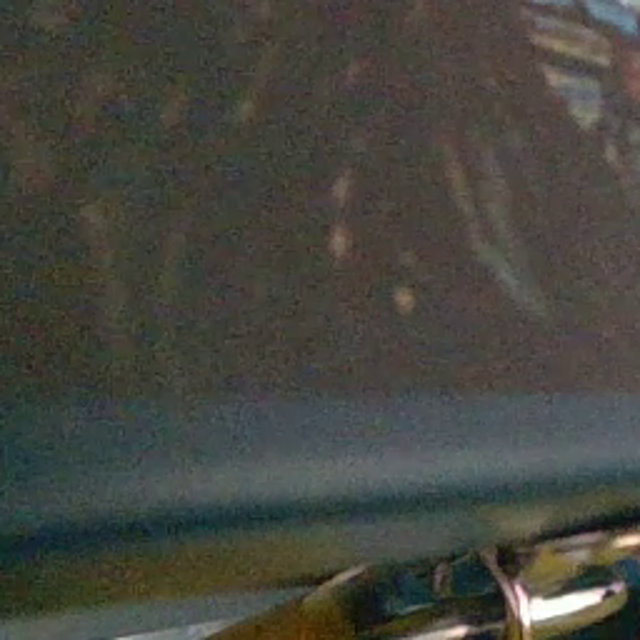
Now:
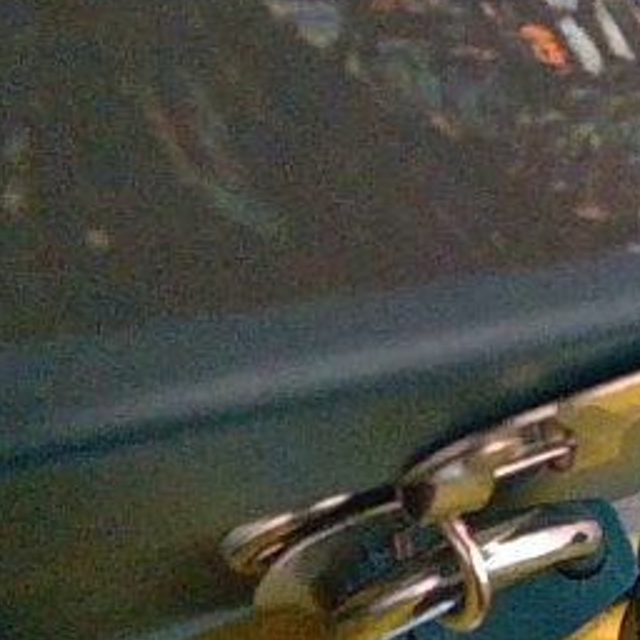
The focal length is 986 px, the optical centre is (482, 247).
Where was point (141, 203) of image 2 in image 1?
moved
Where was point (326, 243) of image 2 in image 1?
moved
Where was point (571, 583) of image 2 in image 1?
moved
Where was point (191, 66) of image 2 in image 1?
moved
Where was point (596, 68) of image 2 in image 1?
moved
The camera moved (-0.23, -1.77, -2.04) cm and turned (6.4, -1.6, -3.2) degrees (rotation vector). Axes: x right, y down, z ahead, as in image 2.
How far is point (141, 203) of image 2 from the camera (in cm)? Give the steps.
In image 1: it moved, so can't triangulate
Depth by eye ≈ 4.6 cm
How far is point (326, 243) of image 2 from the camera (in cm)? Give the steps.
In image 1: it moved, so can't triangulate
Depth by eye ≈ 4.9 cm
